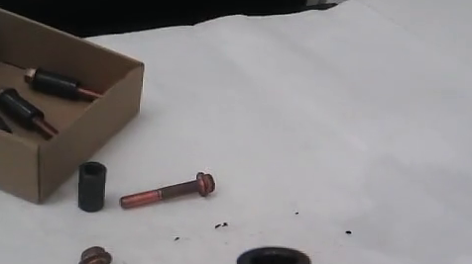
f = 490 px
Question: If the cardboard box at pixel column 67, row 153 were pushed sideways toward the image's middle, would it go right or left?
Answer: Right.

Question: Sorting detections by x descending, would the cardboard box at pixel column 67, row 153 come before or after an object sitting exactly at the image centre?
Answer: After.

